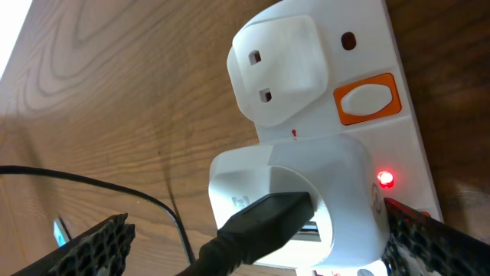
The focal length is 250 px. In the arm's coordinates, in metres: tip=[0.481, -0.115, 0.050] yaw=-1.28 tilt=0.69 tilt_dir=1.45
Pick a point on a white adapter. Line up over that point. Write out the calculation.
White adapter: at (315, 69)
Going straight down, the gripper lands at: (306, 183)
Offset right in the image ≈ 0.014 m
Offset up in the image ≈ 0.061 m
Image right, in the arm's axes = (cos(yaw), sin(yaw)) = (cos(-1.28), sin(-1.28)) = (0.287, -0.958)
Image up, in the arm's axes = (-sin(yaw), cos(yaw)) = (0.958, 0.287)
Move = offset right × image right + offset up × image up = 0.014 × (0.287, -0.958) + 0.061 × (0.958, 0.287) = (0.062, 0.004) m
Goal = tip + move = (0.481, -0.115) + (0.062, 0.004) = (0.543, -0.111) m
Length of the move = √(0.062² + 0.004²) = 0.062 m
Lined up already (within 0.02 m)? 0.062 ≥ 0.02, so no
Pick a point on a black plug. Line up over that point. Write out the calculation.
Black plug: at (259, 229)
Going straight down, the gripper lands at: (306, 183)
Offset right in the image ≈ 0.023 m (as if seen from straight overhead; perspective puts the point's pixel left of the landing spot)
Offset up in the image ≈ 0.019 m (as if seen from straight overhead; perspective puts the point's pixel below the landing spot)
Image right, in the arm's axes = (cos(yaw), sin(yaw)) = (cos(-1.28), sin(-1.28)) = (0.287, -0.958)
Image up, in the arm's axes = (-sin(yaw), cos(yaw)) = (0.958, 0.287)
Move = offset right × image right + offset up × image up = 0.023 × (0.287, -0.958) + 0.019 × (0.958, 0.287) = (0.025, -0.017) m
Goal = tip + move = (0.481, -0.115) + (0.025, -0.017) = (0.506, -0.132) m
Length of the move = √(0.025² + (-0.017)²) = 0.030 m
Lined up already (within 0.02 m)? 0.030 ≥ 0.02, so no
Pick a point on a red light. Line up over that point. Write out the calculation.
Red light: at (385, 176)
Going straight down, the gripper lands at: (306, 183)
Offset right in the image ≈ 0.041 m
Offset up in the image ≈ 0.019 m
Image right, in the arm's axes = (cos(yaw), sin(yaw)) = (cos(-1.28), sin(-1.28)) = (0.287, -0.958)
Image up, in the arm's axes = (-sin(yaw), cos(yaw)) = (0.958, 0.287)
Move = offset right × image right + offset up × image up = 0.041 × (0.287, -0.958) + 0.019 × (0.958, 0.287) = (0.030, -0.034) m
Goal = tip + move = (0.481, -0.115) + (0.030, -0.034) = (0.511, -0.149) m
Length of the move = √(0.030² + (-0.034)²) = 0.045 m
Lined up already (within 0.02 m)? 0.045 ≥ 0.02, so no
